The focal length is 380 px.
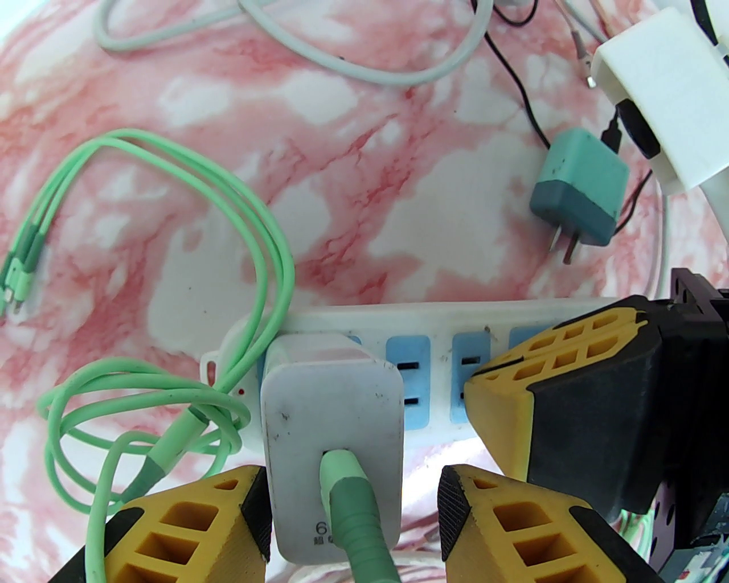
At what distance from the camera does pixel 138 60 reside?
5.23 inches

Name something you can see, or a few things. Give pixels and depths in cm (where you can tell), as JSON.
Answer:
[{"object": "white plug", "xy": [334, 409], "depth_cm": 8.2}, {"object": "green cable", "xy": [353, 513]}]

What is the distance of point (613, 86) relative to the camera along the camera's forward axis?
0.224 feet

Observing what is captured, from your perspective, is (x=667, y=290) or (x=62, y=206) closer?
(x=62, y=206)

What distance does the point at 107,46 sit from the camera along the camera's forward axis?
126mm

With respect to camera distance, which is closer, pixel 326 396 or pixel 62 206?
pixel 326 396

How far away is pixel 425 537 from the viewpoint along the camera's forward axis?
0.522 feet

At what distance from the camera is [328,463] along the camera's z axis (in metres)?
0.077

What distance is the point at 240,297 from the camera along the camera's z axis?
5.71 inches

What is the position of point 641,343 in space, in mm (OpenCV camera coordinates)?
(70, 12, 72)

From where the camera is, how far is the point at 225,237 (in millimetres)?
144

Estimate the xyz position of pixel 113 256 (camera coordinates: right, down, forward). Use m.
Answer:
(-0.099, -0.015, 0.135)

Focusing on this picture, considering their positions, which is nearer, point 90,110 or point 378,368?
point 378,368

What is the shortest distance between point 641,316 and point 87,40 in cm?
26.8

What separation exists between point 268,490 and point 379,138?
138 mm

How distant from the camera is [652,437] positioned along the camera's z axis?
71 millimetres

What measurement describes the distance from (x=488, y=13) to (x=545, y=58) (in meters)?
0.068

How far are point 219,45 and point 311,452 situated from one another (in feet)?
0.556
